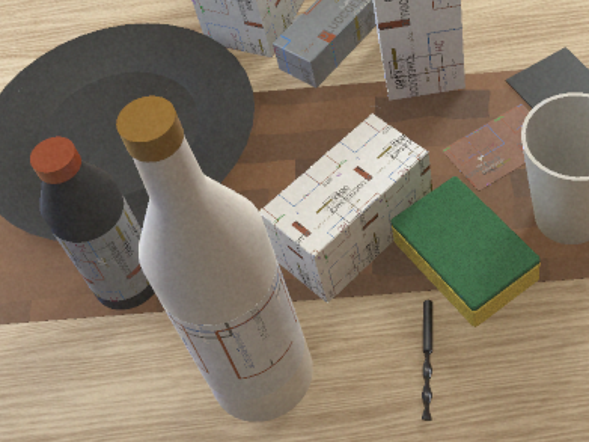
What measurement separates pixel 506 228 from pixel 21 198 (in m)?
0.410

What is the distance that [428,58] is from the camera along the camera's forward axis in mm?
847

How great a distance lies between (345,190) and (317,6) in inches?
9.40

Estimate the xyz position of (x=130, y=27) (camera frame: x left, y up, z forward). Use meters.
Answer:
(0.155, 0.184, 0.974)

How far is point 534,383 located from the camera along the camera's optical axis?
0.720 m

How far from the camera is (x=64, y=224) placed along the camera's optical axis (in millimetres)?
721

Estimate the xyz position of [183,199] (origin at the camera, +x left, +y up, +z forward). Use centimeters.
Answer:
(5.9, 1.2, 55.3)

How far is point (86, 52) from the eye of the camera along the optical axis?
968 millimetres

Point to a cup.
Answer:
[574, 150]

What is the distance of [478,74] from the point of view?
89.0 centimetres

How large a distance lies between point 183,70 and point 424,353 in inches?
14.41

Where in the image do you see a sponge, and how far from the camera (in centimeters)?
(466, 251), 75.4 centimeters

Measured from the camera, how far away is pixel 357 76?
91.3cm

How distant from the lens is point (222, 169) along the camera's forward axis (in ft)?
2.822

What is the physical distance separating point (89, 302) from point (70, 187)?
5.89 inches

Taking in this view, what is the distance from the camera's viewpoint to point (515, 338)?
0.742 metres
